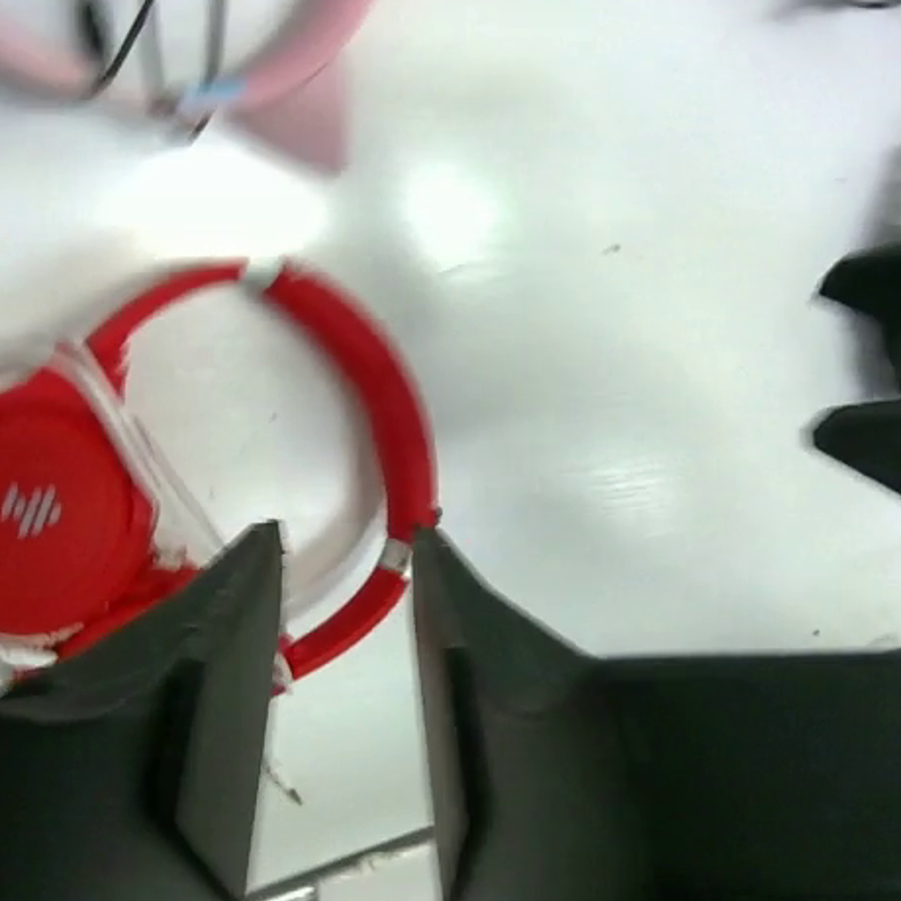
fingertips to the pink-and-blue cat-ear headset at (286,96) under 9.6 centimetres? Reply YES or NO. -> NO
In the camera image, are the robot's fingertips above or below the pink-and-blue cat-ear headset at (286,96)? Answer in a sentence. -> The robot's fingertips appear below the pink-and-blue cat-ear headset at (286,96) in the camera image.
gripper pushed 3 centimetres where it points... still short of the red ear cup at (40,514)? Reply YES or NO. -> YES
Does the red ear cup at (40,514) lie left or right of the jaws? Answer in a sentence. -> It's left for the red ear cup at (40,514).
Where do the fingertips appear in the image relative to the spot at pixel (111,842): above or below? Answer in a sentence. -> In the image, the fingertips are above the spot at pixel (111,842).
